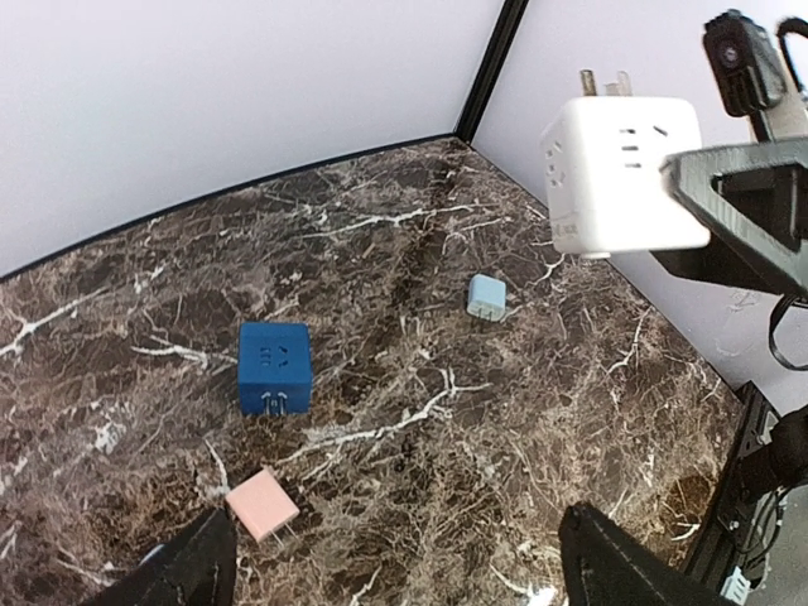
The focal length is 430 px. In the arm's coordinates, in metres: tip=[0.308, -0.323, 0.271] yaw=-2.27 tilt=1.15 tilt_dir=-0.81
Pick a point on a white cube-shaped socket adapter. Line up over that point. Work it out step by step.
White cube-shaped socket adapter: pixel (607, 145)
Going straight down, the gripper lands at: (318, 589)
Offset right in the picture ≈ 0.062 m
Offset up in the picture ≈ 0.110 m
Picture right, in the arm's axes = (cos(yaw), sin(yaw)) = (cos(-2.27), sin(-2.27)) = (-0.644, -0.765)
Picture up, in the arm's axes = (-sin(yaw), cos(yaw)) = (0.765, -0.644)
Move = offset right × picture right + offset up × picture up = 0.062 × (-0.644, -0.765) + 0.110 × (0.765, -0.644) = (0.044, -0.118) m
New position = tip + move = (0.308, -0.323) + (0.044, -0.118) = (0.352, -0.441) m
Distance to move = √(0.044² + (-0.118)²) = 0.126 m
Lined up already (within 0.02 m)? 0.126 ≥ 0.02, so no
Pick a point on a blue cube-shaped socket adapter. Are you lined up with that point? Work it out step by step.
Blue cube-shaped socket adapter: pixel (275, 375)
Going straight down, the gripper lands at: (318, 589)
Offset right in the picture ≈ -0.050 m
Offset up in the picture ≈ 0.154 m
Picture right, in the arm's axes = (cos(yaw), sin(yaw)) = (cos(-2.27), sin(-2.27)) = (-0.644, -0.765)
Picture up, in the arm's axes = (-sin(yaw), cos(yaw)) = (0.765, -0.644)
Move = offset right × picture right + offset up × picture up = -0.050 × (-0.644, -0.765) + 0.154 × (0.765, -0.644) = (0.150, -0.061) m
New position = tip + move = (0.308, -0.323) + (0.150, -0.061) = (0.458, -0.384) m
Distance to move = √(0.150² + (-0.061)²) = 0.162 m
Lined up (within 0.02 m)? 0.162 ≥ 0.02, so no
